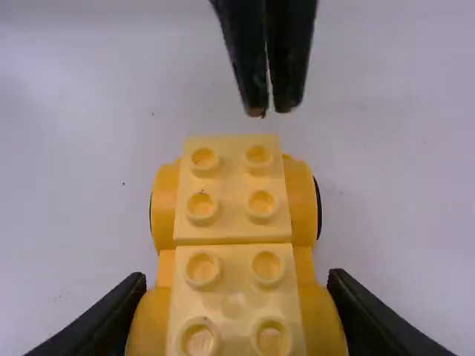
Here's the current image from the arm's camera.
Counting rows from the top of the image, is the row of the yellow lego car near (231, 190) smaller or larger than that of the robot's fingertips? smaller
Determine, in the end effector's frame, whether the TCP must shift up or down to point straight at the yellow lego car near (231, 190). up
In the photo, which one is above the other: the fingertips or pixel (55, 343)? the fingertips
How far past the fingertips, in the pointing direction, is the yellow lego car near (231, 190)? 0.3 in
